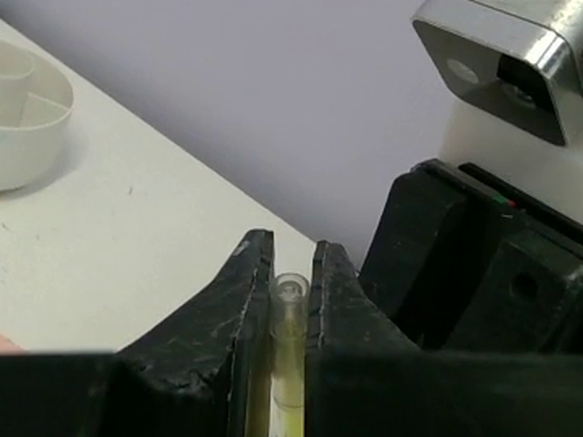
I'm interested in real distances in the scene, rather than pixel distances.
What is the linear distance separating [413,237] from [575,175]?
4.6cm

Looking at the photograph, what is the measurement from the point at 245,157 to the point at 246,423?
0.775 m

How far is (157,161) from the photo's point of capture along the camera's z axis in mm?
777

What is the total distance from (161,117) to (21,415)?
859 millimetres

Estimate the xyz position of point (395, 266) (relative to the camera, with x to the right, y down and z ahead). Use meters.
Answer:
(0.030, 0.013, 0.181)

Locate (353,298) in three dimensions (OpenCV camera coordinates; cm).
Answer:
(1.0, 1.3, 10.5)

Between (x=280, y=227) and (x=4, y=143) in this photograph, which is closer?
(x=4, y=143)

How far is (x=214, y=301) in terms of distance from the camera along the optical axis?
0.103m

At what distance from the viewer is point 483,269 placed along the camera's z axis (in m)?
0.180

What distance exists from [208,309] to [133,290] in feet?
1.752

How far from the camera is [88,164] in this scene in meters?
0.716

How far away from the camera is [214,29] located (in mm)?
776

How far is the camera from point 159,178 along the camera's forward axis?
753 millimetres

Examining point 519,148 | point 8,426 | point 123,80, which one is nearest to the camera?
point 8,426

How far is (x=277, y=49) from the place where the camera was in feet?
2.475

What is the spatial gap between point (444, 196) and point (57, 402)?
0.495 feet

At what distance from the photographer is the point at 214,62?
795 millimetres

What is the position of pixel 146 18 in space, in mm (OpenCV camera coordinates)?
(-185, -256, 807)

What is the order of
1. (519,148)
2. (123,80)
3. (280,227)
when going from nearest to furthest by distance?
(519,148) → (280,227) → (123,80)

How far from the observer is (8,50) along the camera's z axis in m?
0.604

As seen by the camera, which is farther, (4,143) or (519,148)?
(4,143)

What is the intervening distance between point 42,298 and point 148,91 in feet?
1.241

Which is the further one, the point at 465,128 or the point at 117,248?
the point at 117,248
